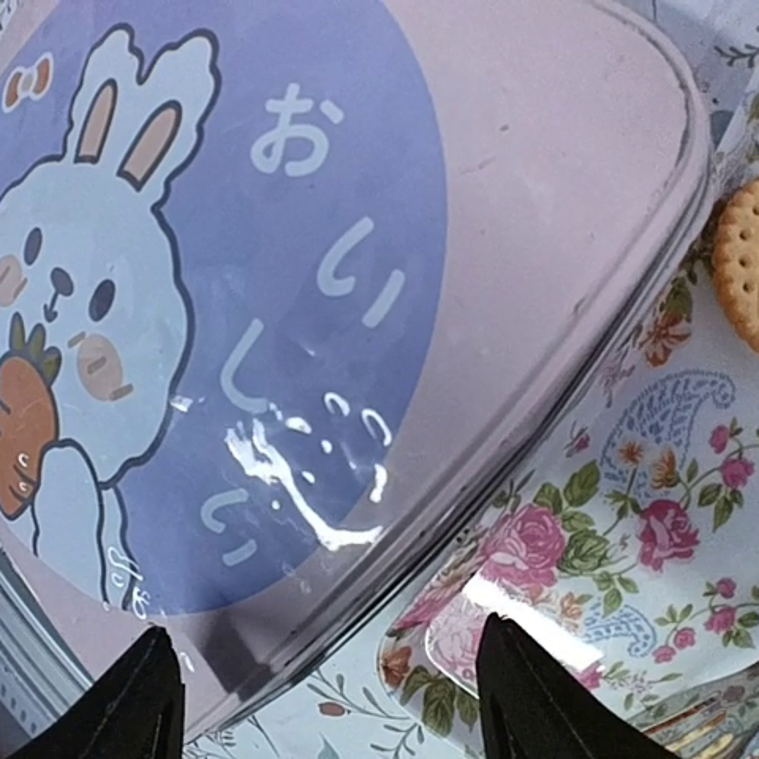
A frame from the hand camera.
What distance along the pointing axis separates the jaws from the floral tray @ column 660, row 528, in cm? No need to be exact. 3 cm.
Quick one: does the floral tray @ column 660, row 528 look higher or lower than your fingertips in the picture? Higher.
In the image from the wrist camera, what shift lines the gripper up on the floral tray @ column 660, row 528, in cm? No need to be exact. 9 cm to the right, 0 cm up.
